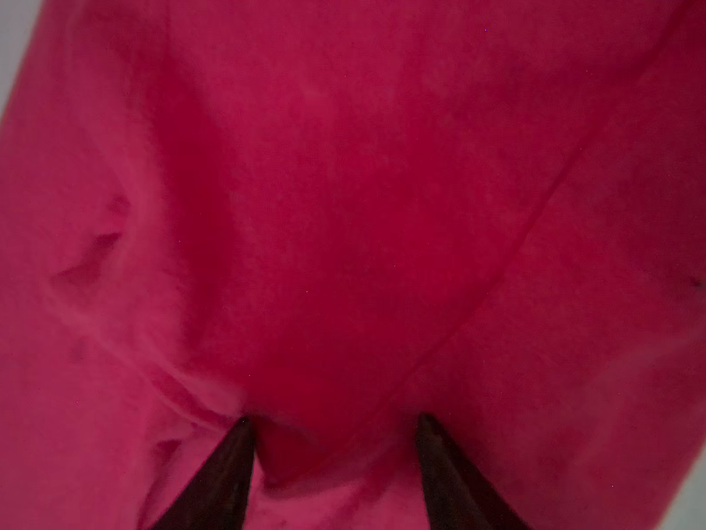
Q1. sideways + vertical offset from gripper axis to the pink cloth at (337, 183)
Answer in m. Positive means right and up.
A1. 0.001, 0.067

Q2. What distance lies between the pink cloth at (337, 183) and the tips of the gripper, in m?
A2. 0.072

